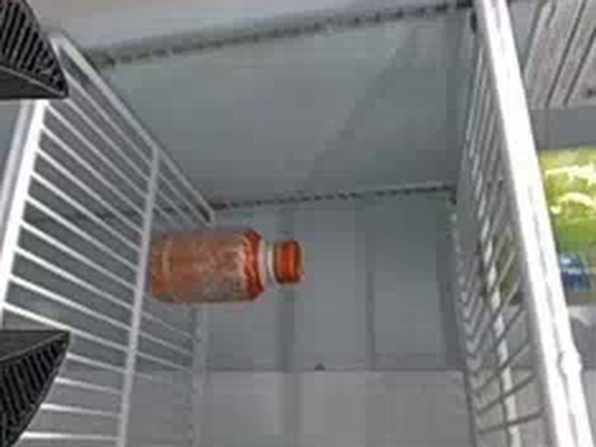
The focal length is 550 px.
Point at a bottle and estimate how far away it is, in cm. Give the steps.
Location: (211, 265)
Opposite edges: (150, 269), (299, 262)
Size in pixels = sqrt((299 - 150)**2 + (269 - 262)**2) = 149 px
Physical size ~ 12.8 cm
Distance = focal length * physical size / size in pixels = 550 * 12.8 / 149 = 47.2 cm
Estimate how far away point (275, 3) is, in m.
0.358
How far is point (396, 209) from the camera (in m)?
0.632
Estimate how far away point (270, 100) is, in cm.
45.7
